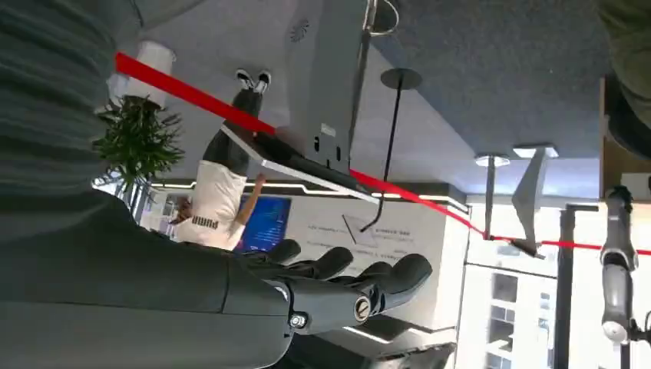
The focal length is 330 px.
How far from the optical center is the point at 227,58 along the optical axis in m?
2.404

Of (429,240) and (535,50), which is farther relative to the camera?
(429,240)

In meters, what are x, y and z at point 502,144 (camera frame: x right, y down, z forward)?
(1.623, -0.385, 3.044)

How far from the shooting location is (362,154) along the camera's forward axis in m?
4.065

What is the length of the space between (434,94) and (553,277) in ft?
9.945

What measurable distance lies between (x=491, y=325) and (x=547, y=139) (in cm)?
257.5

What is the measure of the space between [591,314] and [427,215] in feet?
6.704

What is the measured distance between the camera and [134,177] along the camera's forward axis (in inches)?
92.53

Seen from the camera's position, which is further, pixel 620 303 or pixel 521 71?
pixel 521 71

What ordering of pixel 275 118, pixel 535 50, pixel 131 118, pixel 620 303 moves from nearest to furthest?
pixel 620 303, pixel 535 50, pixel 131 118, pixel 275 118

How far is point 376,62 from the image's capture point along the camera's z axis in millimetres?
2143

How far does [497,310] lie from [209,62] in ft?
14.122

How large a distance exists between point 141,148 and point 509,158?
3276mm

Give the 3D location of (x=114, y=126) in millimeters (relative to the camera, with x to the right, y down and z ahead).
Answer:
(-1504, -429, 2344)

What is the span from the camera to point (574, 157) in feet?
9.777

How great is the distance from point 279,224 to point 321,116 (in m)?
5.220

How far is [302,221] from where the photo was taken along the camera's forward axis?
19.459ft

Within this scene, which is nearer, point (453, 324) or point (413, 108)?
point (413, 108)

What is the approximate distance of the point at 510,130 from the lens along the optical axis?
2712mm

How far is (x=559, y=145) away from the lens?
2.825m

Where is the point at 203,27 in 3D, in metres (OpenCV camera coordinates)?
(-0.777, -1.012, 2.096)

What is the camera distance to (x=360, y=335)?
14.318ft

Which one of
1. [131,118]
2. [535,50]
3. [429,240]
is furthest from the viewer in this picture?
[429,240]
